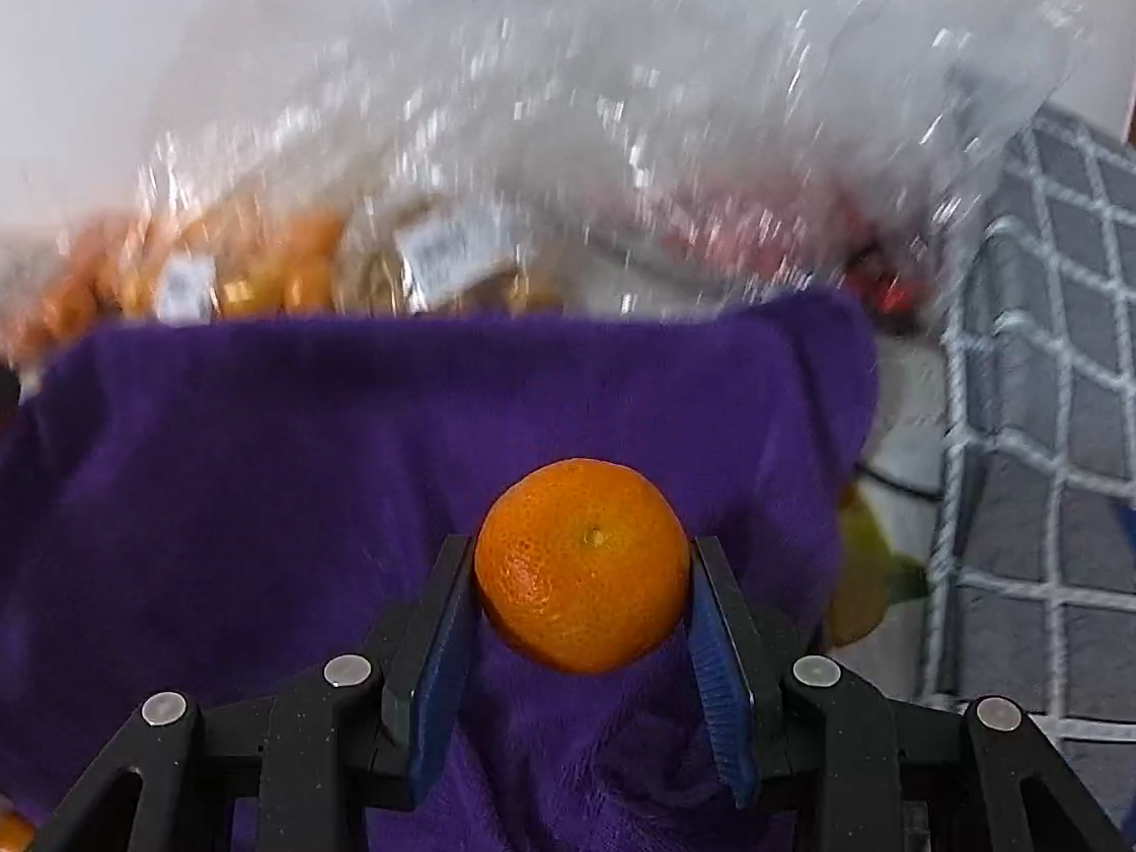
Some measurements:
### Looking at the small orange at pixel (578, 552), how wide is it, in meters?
I'd put it at 0.038 meters.

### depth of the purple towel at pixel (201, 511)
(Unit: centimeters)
It's roughly 20.4 centimeters from the lens.

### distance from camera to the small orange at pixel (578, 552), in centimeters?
Somewhere near 10.3 centimeters.

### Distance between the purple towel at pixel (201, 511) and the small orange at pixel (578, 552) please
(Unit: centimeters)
Estimated: 17.7 centimeters.

